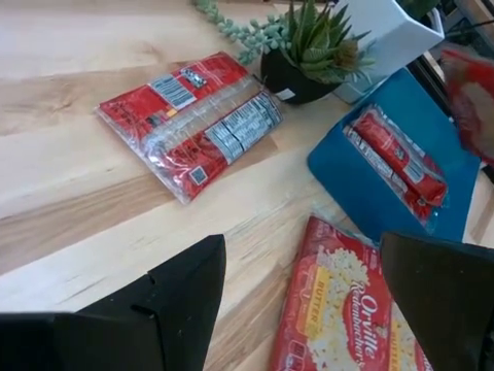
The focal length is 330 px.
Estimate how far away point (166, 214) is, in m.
0.26
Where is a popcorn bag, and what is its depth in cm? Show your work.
Location: (190, 120)
Edges: (159, 77), (233, 161)
Apparent size = √((233 - 159)² + (161 - 77)²) = 112 px
True size ≈ 10.1 cm
Distance from the camera = focal length · true size / apparent size = 330 · 10.1 / 112 = 29.8 cm
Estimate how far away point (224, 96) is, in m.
0.33
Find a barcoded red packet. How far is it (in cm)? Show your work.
Location: (403, 155)
Edges: (361, 113), (444, 197)
Apparent size = √((444 - 361)² + (197 - 113)²) = 118 px
True size ≈ 13.9 cm
Distance from the camera = focal length · true size / apparent size = 330 · 13.9 / 118 = 38.9 cm
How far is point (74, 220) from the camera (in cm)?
22.2
